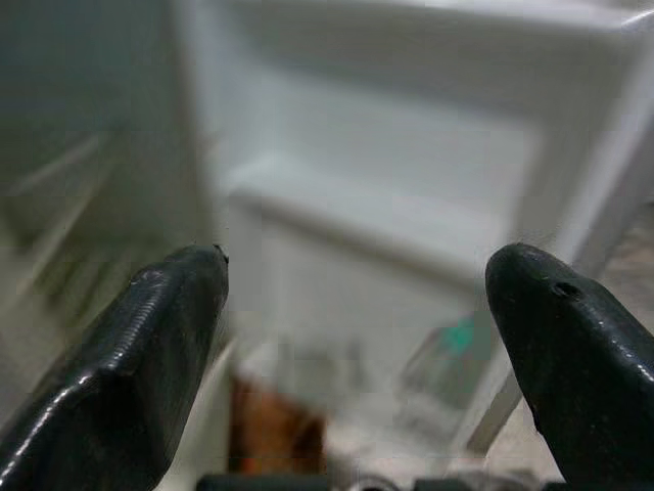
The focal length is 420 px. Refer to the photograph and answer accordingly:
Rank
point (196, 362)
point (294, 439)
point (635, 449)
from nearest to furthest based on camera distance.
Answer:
point (635, 449) → point (196, 362) → point (294, 439)

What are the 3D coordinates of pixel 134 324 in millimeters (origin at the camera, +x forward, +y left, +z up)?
(64, 31, -12)

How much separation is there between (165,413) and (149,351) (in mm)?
14

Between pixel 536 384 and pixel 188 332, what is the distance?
2.66 inches

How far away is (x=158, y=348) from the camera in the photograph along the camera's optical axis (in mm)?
66

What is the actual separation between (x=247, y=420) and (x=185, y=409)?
0.791 m

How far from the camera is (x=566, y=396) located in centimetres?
7.2

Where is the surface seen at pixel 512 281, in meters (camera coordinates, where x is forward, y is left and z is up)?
(0.090, -0.040, -0.008)

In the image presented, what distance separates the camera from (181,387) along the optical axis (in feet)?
0.253

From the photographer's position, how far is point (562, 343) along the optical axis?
0.237ft

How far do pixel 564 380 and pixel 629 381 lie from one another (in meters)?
0.013

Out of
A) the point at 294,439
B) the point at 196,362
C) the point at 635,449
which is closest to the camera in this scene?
the point at 635,449

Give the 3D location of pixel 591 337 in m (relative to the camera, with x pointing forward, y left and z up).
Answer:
(0.066, -0.042, -0.015)

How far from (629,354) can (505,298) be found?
0.109 feet

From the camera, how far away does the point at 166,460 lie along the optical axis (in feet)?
0.245

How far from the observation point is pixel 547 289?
2.97 inches

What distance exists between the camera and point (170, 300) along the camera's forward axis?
7.0 centimetres

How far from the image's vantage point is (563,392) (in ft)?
0.237

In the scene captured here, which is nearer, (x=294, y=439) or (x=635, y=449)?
(x=635, y=449)

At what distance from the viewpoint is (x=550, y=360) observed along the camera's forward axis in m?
0.076

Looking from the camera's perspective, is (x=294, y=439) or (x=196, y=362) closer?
(x=196, y=362)
